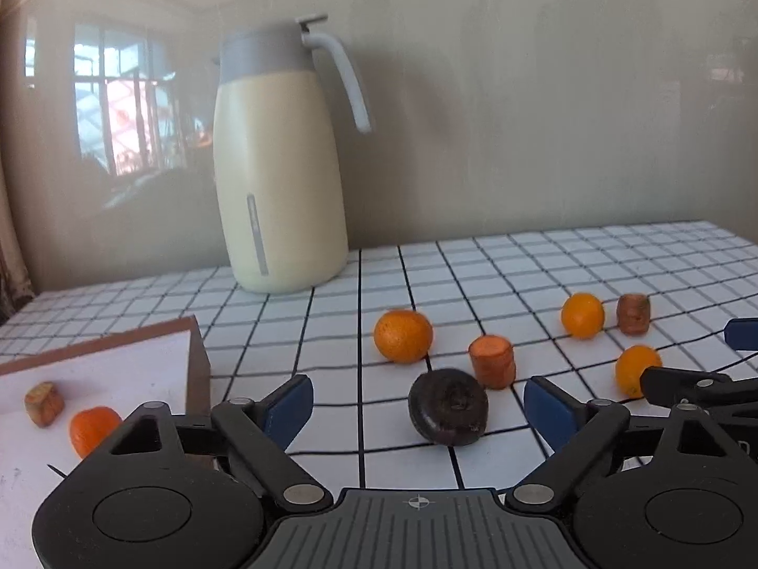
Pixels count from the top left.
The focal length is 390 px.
Pushing the tall cream jug over toward the orange @ 403,335: right or left, camera view?
right

A caption banner slides in from one edge of the photo. From which edge, bottom or top, must it come to cover the tall cream jug before the dark brown round fruit @ 446,404?
top

If a text caption were centered exactly between the tall cream jug and the dark brown round fruit @ 446,404, on which side of the caption would the dark brown round fruit @ 446,404 be: left or right?
right

With +z pointing forward from the camera, does the dark brown round fruit @ 446,404 have the greater z coordinate compared with the tall cream jug?
no

Sweeping your gaze down the frame from its upper edge, which would you notice first, the tall cream jug or the orange @ 403,335?
the tall cream jug

